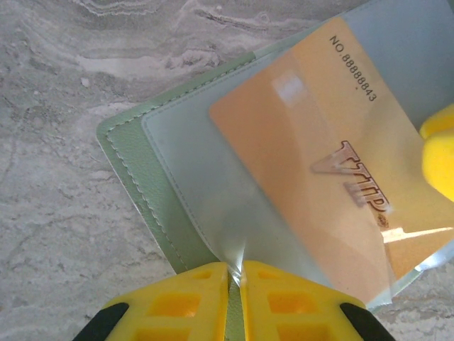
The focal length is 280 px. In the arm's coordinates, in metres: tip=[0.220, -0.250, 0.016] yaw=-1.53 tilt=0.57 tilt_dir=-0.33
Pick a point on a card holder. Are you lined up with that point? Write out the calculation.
Card holder: pixel (131, 153)
Going straight down, the gripper lands at: (234, 275)
Offset right in the image ~ -0.034 m
Offset up in the image ~ 0.040 m
Image right, in the arm's axes = (cos(yaw), sin(yaw)) = (cos(-1.53), sin(-1.53)) = (0.041, -0.999)
Image up, in the arm's axes = (-sin(yaw), cos(yaw)) = (0.999, 0.041)
Move = offset right * image right + offset up * image up = -0.034 * (0.041, -0.999) + 0.040 * (0.999, 0.041) = (0.039, 0.036) m
Goal = tip + move = (0.220, -0.250) + (0.039, 0.036) = (0.259, -0.214) m
Distance to move = sqrt(0.039**2 + 0.036**2) = 0.053 m
Lined up (within 0.02 m)? 0.053 >= 0.02, so no
